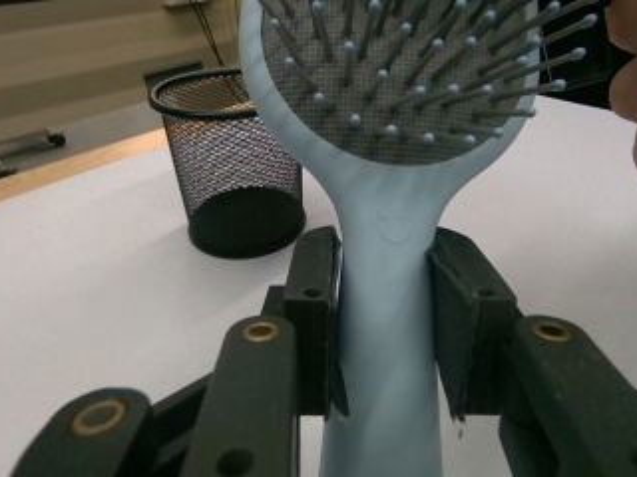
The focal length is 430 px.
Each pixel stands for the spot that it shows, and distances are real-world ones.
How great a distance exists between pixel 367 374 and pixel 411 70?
0.200 feet

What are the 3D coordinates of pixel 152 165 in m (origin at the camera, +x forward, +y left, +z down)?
(0.399, 0.150, -0.066)

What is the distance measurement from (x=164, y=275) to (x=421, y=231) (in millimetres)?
219

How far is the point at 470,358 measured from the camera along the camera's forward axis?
7.5cm

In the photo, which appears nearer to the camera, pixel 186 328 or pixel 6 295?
pixel 186 328

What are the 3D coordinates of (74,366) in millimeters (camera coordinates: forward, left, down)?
(218, 121, 64)

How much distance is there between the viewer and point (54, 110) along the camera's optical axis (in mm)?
1277

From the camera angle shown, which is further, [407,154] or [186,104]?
[186,104]

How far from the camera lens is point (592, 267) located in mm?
260

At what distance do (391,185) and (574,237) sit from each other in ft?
0.832

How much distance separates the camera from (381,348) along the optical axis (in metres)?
0.088

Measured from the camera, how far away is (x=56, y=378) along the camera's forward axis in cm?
21.3

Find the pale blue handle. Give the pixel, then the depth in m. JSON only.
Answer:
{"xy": [383, 328], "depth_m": 0.088}

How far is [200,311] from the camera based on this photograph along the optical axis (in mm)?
246

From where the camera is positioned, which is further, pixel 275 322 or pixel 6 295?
pixel 6 295

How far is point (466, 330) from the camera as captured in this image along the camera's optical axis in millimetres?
75

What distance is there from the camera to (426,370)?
0.088 meters
